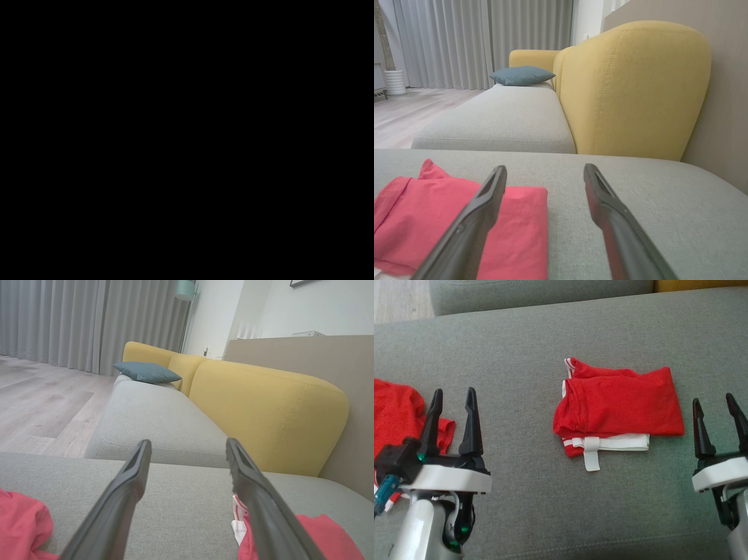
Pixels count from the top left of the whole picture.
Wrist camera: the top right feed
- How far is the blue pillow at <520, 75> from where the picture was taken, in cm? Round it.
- 165cm
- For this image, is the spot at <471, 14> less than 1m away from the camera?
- No
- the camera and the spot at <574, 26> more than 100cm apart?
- Yes
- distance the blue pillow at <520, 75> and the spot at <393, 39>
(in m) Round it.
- 2.98m
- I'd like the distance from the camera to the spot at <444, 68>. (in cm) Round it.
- 338cm
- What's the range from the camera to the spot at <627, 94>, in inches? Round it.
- 20in
